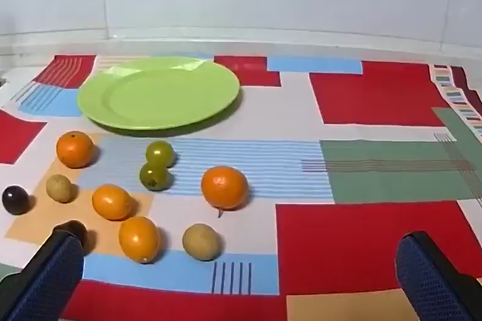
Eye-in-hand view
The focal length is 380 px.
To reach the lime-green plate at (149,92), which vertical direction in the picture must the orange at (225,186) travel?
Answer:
up
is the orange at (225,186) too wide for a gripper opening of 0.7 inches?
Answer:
Yes
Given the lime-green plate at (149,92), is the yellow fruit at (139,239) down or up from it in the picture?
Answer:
down
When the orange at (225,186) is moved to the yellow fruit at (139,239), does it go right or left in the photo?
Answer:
left
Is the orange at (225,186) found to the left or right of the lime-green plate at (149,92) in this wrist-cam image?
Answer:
right
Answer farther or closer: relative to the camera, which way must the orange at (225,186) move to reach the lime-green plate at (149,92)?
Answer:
farther
